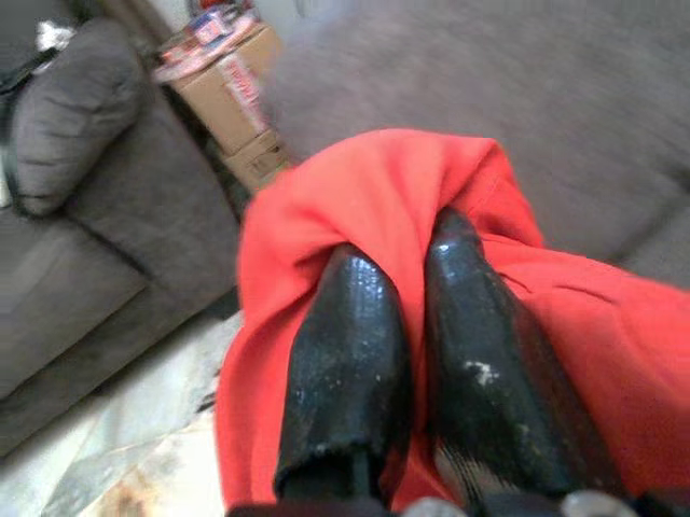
[request] From where this photo was taken, how far away is the spot at pixel <582, 210>? In centimetres, please. Tell me briefly.
[reply] Roughly 21.2 centimeters.
[request] Guess how far the spot at pixel <16, 228> is from the lens. In centimetres, please. Tell me briefly.
[reply] I'd estimate 74.5 centimeters.
[request] Measure how far the spot at pixel <229, 385> and the spot at pixel <587, 228> are from each other. In centimetres, please. Tell me briefly.
[reply] Straight line: 19.1 centimeters.
[request] what depth is the spot at pixel <229, 385> at
In centimetres, please. Tell me briefly.
[reply] Looks like 10.2 centimeters.
[request] Does the spot at pixel <97, 492> lie farther from the camera than the spot at pixel <587, 228>?
[reply] yes
[request] I'd like to know which is nearer the camera: the spot at pixel <378, 79> or the spot at pixel <321, 157>. Tell me briefly.
[reply] the spot at pixel <321, 157>
[request] Tell me the distance between the spot at pixel <378, 79> and the spot at pixel <321, 157>. In centimetres, please. Tell me briefly.
[reply] Roughly 16.0 centimeters.
[request] From the spot at pixel <582, 210>, how far is the spot at pixel <16, 228>? In centimetres, please. Tell me briefly.
[reply] It comes to 85.7 centimeters.
